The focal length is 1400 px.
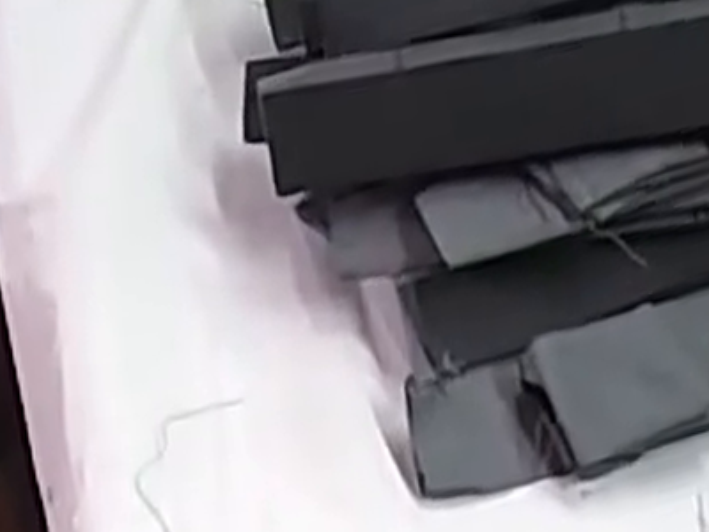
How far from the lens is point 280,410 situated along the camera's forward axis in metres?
0.483

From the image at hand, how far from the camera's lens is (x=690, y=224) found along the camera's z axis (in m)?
0.491

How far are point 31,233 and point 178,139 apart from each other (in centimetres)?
7.9

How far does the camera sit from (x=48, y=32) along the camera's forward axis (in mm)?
653

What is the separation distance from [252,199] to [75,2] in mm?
167

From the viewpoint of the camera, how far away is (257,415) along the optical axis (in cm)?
48.2

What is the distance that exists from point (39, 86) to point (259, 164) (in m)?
0.120

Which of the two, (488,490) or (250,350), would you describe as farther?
(250,350)

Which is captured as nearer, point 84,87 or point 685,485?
point 685,485

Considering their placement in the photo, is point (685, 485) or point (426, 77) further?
point (426, 77)

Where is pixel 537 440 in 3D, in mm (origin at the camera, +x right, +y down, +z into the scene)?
(61, 58, 461)

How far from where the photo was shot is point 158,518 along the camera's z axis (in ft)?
1.458

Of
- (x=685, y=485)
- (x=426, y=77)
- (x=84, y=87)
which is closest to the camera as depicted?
(x=685, y=485)

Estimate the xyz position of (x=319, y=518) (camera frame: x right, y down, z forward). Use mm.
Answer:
(-11, 80, 447)

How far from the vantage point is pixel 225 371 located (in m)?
0.492

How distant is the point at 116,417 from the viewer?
472 mm

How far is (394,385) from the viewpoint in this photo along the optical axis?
496mm

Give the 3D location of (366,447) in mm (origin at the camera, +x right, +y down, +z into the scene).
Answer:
(4, 60, 469)

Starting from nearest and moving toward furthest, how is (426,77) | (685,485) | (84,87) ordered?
(685,485) < (426,77) < (84,87)

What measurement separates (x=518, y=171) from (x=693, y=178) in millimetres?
62

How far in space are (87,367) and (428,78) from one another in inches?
6.09

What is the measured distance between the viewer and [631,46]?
0.486m

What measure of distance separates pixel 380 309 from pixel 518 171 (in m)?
0.070
